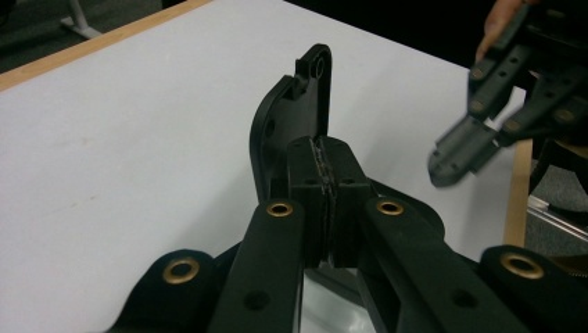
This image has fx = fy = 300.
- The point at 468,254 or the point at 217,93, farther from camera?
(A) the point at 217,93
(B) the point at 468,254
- A
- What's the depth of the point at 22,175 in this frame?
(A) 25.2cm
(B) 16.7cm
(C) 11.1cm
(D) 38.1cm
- A
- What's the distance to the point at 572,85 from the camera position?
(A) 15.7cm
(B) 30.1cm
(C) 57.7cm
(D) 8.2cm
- A
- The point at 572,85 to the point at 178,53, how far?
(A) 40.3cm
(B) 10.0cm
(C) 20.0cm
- A
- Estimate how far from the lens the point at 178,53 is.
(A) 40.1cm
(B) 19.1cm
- A
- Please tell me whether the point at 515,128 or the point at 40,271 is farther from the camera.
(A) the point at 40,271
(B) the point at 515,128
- A
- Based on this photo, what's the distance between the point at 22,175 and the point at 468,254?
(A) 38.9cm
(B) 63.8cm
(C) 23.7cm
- A
